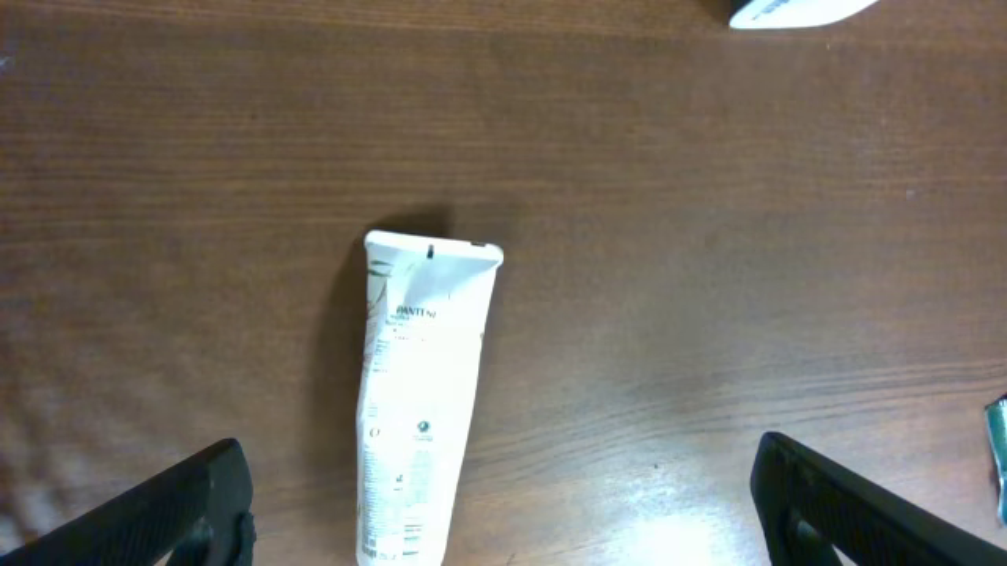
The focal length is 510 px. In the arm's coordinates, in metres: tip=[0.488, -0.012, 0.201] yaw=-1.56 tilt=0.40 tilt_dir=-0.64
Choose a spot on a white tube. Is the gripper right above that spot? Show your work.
White tube: pixel (431, 274)
Going straight down, the gripper lands at: (416, 303)
Gap right in the image: about 0.008 m
Gap up in the image: about 0.015 m
Image right, in the arm's axes = (cos(yaw), sin(yaw)) = (cos(-1.56), sin(-1.56)) = (0.011, -1.000)
Image up, in the arm's axes = (-sin(yaw), cos(yaw)) = (1.000, 0.011)
Move = gap right * image right + gap up * image up = 0.008 * (0.011, -1.000) + 0.015 * (1.000, 0.011) = (0.015, -0.008) m
Target = tip + move = (0.488, -0.012) + (0.015, -0.008) = (0.503, -0.020) m
Distance to move = sqrt(0.015^2 + (-0.008)^2) = 0.017 m
Lined up (within 0.02 m)? 0.017 < 0.02, so yes
